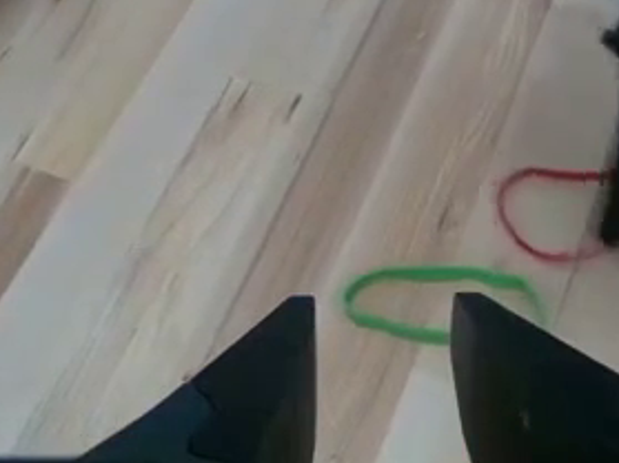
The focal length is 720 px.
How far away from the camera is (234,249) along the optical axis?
30.6cm

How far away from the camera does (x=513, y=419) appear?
0.082 metres

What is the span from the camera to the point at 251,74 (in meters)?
0.350

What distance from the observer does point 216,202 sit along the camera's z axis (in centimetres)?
31.8

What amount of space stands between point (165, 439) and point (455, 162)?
259 millimetres

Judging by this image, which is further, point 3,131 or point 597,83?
point 3,131

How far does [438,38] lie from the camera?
340 mm

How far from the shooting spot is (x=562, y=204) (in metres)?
0.289

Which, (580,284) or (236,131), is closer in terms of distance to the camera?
(580,284)

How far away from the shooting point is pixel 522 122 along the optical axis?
31.1 cm

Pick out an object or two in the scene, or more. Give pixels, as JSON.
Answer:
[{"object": "small green rubber band", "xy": [435, 304]}]

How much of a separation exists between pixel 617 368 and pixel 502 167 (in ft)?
0.308

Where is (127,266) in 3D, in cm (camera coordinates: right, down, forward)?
(-7.8, 1.5, 31.1)

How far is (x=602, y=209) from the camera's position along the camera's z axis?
0.269m

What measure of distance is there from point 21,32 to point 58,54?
0.032 m

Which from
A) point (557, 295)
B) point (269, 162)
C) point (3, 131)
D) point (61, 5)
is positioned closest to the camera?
point (557, 295)

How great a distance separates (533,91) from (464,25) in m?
0.051

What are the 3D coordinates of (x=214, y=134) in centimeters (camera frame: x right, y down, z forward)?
(-4.4, -4.6, 33.6)
